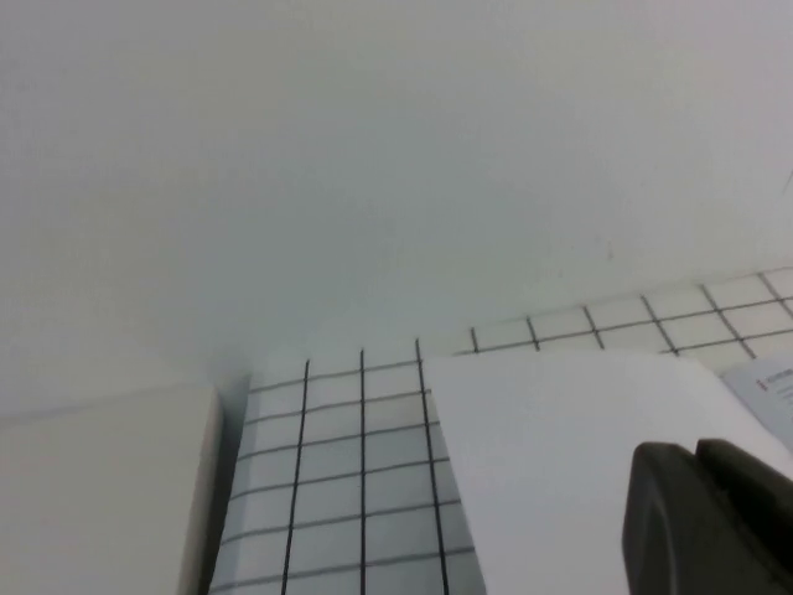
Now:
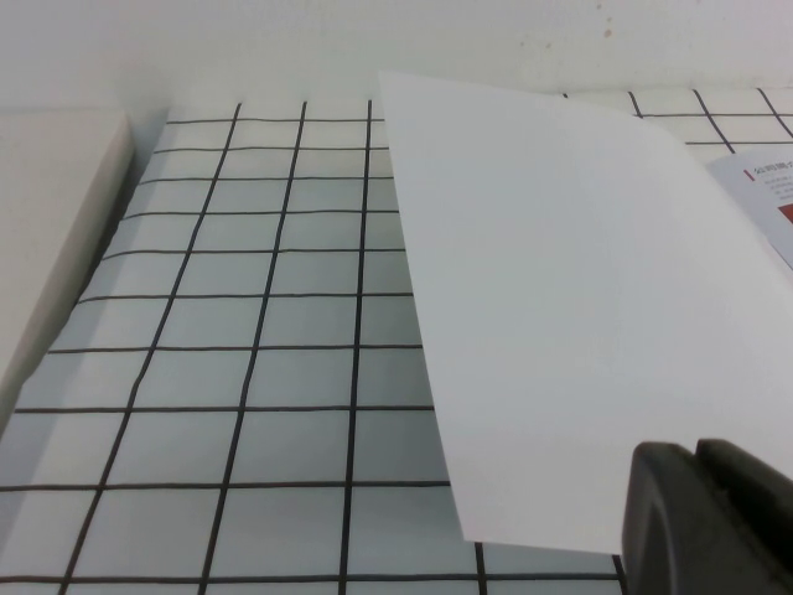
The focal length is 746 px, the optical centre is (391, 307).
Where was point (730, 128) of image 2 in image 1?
[740, 322]
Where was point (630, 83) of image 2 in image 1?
[640, 288]
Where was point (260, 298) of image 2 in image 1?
[357, 568]
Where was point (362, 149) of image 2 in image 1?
[418, 392]
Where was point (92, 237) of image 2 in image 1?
[205, 517]
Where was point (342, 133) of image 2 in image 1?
[398, 378]
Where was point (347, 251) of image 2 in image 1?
[424, 506]
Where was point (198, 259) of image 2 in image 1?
[299, 534]
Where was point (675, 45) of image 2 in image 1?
[675, 253]
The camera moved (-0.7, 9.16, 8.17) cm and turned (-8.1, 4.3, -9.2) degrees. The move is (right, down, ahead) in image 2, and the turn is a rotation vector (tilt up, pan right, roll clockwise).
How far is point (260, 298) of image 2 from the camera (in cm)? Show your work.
Match in image 1: (357, 568)
Lens distortion: small
With the camera's turn undone = (357, 568) rotated by (8.1, -4.3, 9.2) degrees = (271, 444)
Disparity in y = 444 - 298 = 146 px
Pixels from centre = 444 - 307 = 137 px
Depth = (focal length * move down - pixels from centre * move ahead) / disparity = (746 * 9.16 - 137 * 8.17) / 146 = (6833.36 - 1119.29) / 146 = 5714.07 / 146 = 39.1 cm
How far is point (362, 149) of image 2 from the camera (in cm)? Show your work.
Match in image 1: (418, 392)
Lens distortion: small
With the camera's turn undone = (418, 392) rotated by (8.1, -4.3, 9.2) degrees = (357, 285)
Disparity in y = 285 - 149 = 136 px
Pixels from centre = 285 - 307 = -22 px
Depth = (focal length * move down - pixels from centre * move ahead) / disparity = (746 * 9.16 - (-22) * 8.17) / 136 = (6833.36 - (-179.74)) / 136 = 7013.1 / 136 = 51.6 cm
